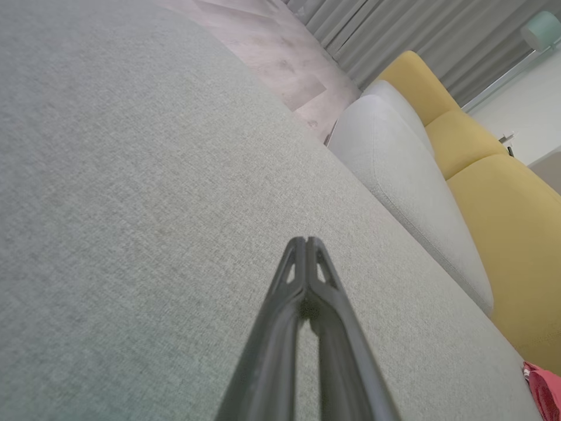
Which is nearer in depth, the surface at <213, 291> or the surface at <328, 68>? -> the surface at <213, 291>
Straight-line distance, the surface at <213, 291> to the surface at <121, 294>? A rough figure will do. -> about 44 mm
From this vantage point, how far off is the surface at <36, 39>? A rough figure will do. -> about 187 mm
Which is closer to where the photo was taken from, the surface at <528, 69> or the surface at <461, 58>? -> the surface at <528, 69>
